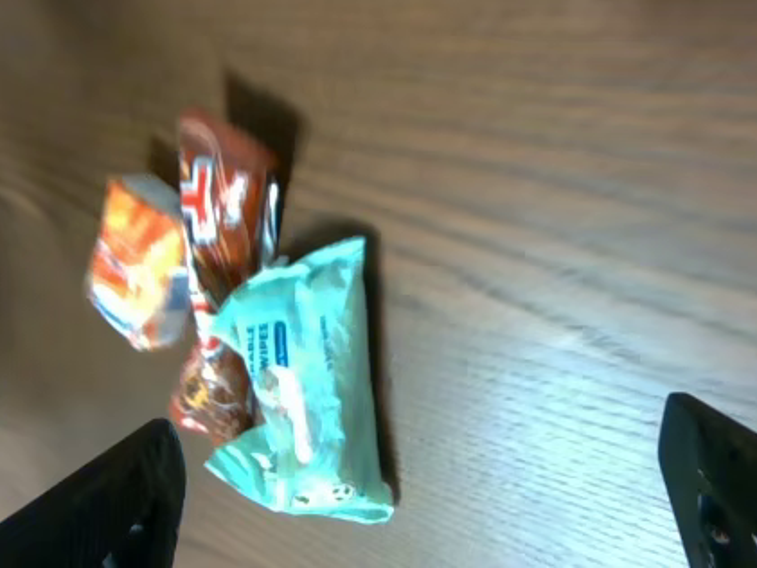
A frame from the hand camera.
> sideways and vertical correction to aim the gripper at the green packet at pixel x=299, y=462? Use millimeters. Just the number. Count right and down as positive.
(-43, 105)
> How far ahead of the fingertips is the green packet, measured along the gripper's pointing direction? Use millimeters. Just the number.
102
